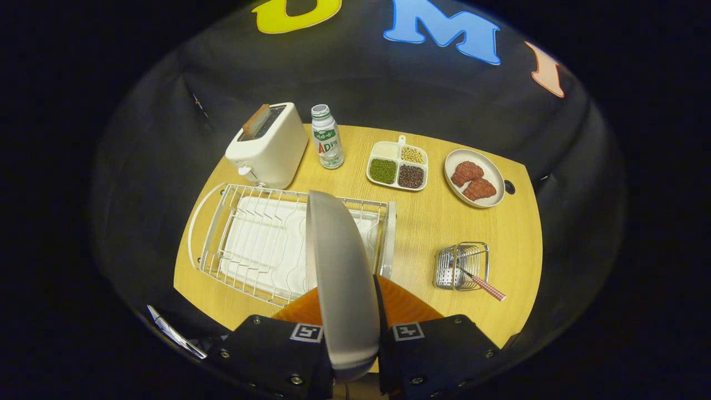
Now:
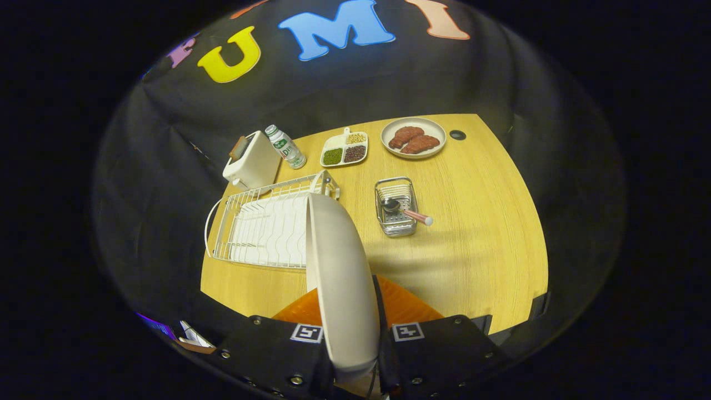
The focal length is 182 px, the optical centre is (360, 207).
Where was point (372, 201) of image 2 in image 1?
[426, 247]
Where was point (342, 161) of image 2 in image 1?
[396, 182]
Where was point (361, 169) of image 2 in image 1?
[416, 199]
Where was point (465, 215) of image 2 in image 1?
[497, 275]
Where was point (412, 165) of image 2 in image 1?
[469, 212]
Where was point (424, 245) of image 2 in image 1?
[461, 299]
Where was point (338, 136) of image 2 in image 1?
[390, 144]
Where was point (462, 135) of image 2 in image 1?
[512, 188]
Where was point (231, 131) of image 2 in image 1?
[248, 92]
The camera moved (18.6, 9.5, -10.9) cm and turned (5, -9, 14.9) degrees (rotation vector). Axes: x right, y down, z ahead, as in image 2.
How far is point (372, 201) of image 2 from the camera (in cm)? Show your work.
In image 1: (426, 247)
Lens distortion: too large to triangulate
Depth ~ 43.8 cm
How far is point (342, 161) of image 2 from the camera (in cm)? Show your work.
In image 1: (396, 182)
Lens distortion: too large to triangulate
Depth ~ 52.0 cm
